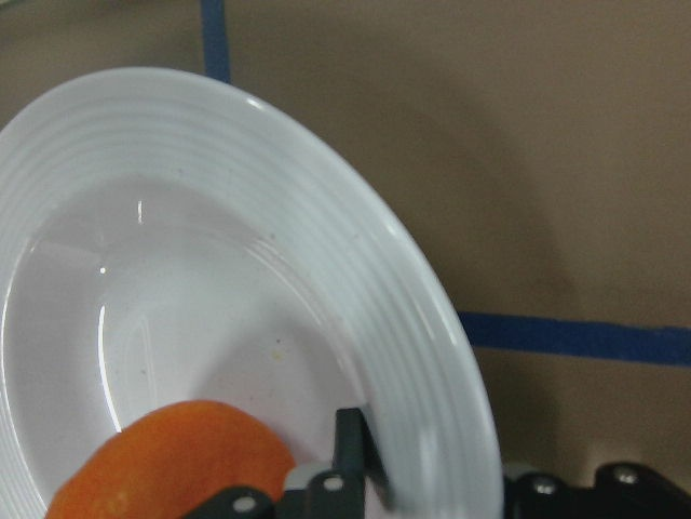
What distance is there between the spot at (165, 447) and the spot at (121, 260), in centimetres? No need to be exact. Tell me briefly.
The estimated distance from the spot at (121, 260) to the spot at (165, 447) is 7 centimetres.
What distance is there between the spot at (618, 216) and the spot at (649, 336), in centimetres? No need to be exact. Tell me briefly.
The estimated distance from the spot at (649, 336) to the spot at (618, 216) is 3 centimetres.
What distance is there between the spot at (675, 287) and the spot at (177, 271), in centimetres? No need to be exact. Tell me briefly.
The estimated distance from the spot at (177, 271) to the spot at (675, 287) is 15 centimetres.
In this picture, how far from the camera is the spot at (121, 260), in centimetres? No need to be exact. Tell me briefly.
Measured from the camera, the spot at (121, 260) is 18 centimetres away.
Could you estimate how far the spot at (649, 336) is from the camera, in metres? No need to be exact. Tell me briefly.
The range from the camera to the spot at (649, 336) is 0.12 metres.
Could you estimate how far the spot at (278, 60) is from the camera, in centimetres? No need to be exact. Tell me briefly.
The range from the camera to the spot at (278, 60) is 15 centimetres.
